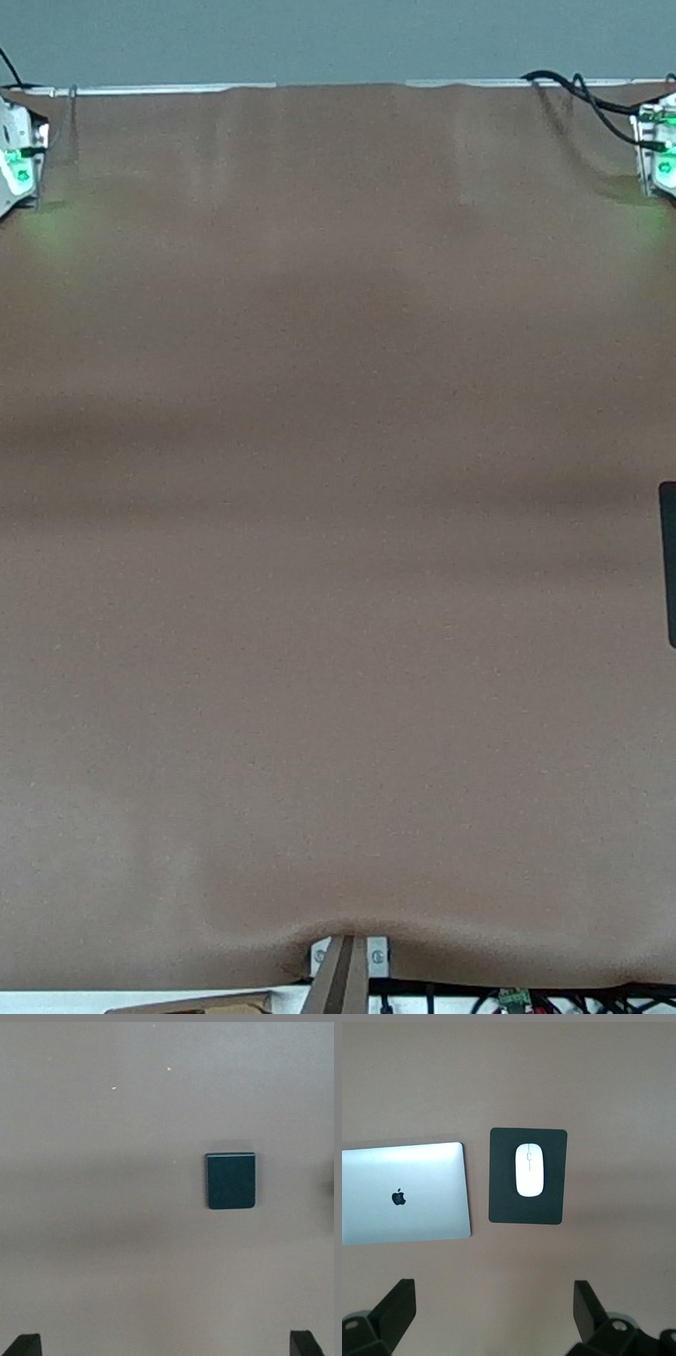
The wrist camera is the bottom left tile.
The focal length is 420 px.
the small black phone seen at <230, 1179>_width: 7.5 centimetres
